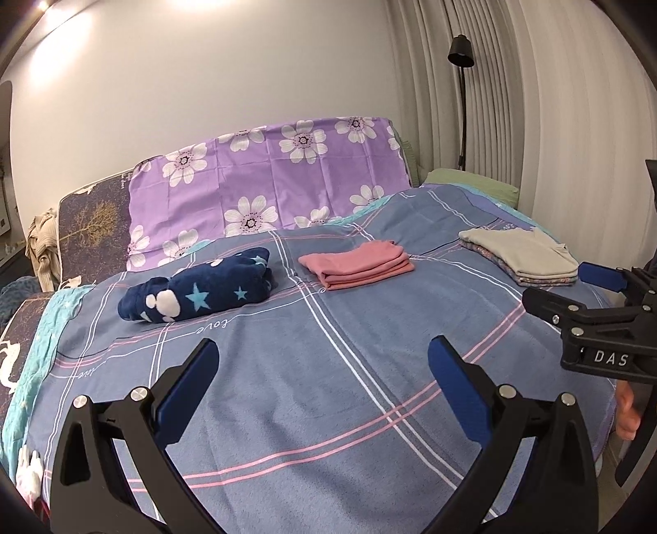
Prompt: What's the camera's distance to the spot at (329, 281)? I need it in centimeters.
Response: It's about 48.1 cm away.

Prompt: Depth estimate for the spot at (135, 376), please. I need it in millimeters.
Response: Looks like 318 mm.

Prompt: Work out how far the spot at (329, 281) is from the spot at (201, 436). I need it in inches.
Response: My estimate is 13.7 in.

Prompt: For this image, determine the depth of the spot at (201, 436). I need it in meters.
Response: That's 0.233 m.

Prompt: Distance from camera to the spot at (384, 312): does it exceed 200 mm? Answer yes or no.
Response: Yes

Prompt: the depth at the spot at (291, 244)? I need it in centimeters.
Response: I'd estimate 78.4 cm.

